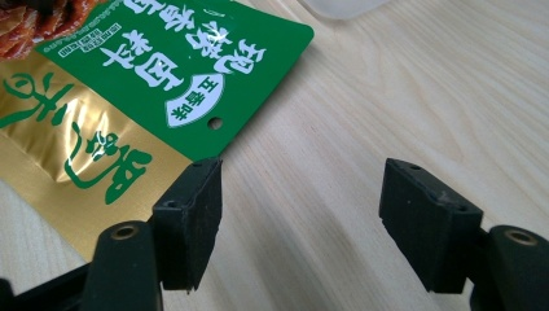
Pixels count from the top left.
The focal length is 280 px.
distance camera point (515, 108)
In centimetres, please. Reply in plain English.
The depth is 16.0cm.
Camera distance of the pouch @ (130, 83) in centimetres? Reply in plain English.
Approximately 14.9cm.
Compute the depth of point (548, 188) in camera coordinates. In centimetres, please. Reply in plain English.
Depth: 13.9cm.
Out of point (425, 145) and point (295, 21), which one is the farther away? Reply in plain English.
That would be point (295, 21).
Depth estimate for point (264, 204), please. In centimetres, please. Reply in plain English.
About 13.6cm.
distance from point (548, 188) to the pouch @ (130, 83) in centimetres? Reply in plain English.
It's about 22.0cm.
